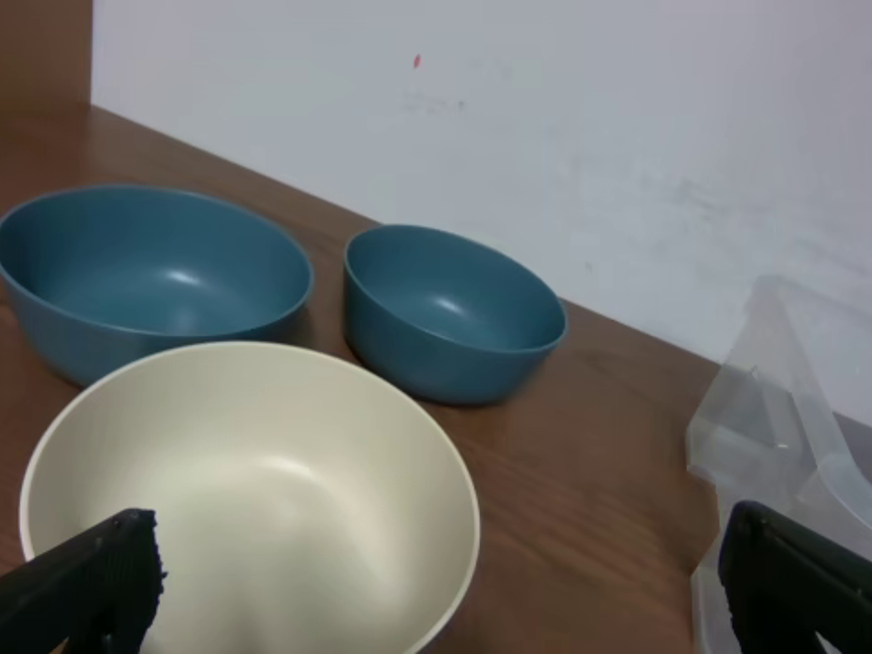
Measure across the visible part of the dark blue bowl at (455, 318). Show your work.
Real size ≈ 13.5 cm
Edge pixels: (346, 279), (541, 357)
Apparent size = √((541 - 346)² + (357 - 279)²) = 210 px
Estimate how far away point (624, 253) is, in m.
0.592
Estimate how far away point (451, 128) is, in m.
0.584
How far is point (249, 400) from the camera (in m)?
0.297
